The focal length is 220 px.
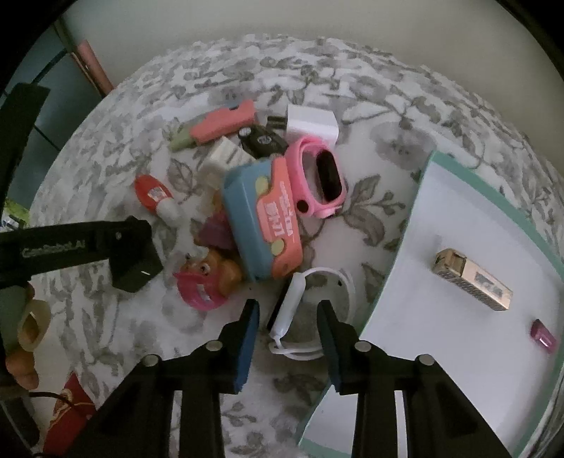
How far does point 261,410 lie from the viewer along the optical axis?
0.12 m

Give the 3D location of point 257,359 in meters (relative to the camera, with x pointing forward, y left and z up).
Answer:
(0.131, 0.019, -0.075)

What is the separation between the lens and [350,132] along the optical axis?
180 millimetres

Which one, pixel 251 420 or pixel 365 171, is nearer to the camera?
pixel 251 420

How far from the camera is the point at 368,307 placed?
0.14 m

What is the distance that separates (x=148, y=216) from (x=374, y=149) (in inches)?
8.74

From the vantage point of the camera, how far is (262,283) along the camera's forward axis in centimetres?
14.7

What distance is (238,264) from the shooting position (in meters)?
0.13

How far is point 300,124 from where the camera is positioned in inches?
5.81

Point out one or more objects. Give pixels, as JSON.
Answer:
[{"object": "gold box", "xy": [472, 284]}, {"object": "white cord gadget", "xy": [289, 307]}, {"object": "tray", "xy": [416, 197]}]

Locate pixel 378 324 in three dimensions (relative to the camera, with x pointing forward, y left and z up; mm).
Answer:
(128, -61, -50)

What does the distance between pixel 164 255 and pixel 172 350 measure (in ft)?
0.26

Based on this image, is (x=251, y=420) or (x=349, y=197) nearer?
(x=251, y=420)

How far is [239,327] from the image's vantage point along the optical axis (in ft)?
0.30

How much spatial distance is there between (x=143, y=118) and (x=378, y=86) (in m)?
0.34

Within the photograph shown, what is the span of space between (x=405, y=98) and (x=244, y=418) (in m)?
0.36

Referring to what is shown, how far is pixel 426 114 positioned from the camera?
181 mm

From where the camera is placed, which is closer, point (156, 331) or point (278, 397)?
point (278, 397)
